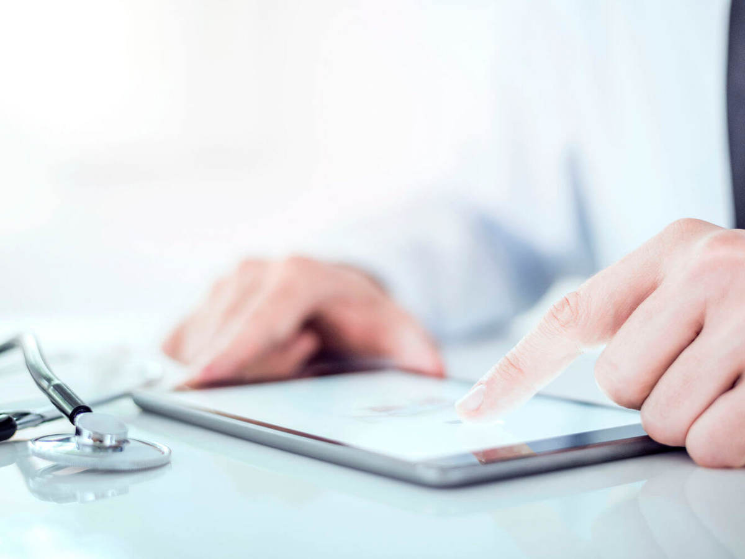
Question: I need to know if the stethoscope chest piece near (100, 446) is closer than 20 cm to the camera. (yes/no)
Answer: no

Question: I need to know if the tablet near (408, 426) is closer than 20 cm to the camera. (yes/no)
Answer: no

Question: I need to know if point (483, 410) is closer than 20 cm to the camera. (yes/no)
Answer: no

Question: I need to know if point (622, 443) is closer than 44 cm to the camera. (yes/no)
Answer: yes

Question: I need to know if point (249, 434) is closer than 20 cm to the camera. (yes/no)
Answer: no

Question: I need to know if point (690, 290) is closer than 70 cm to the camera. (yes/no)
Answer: yes

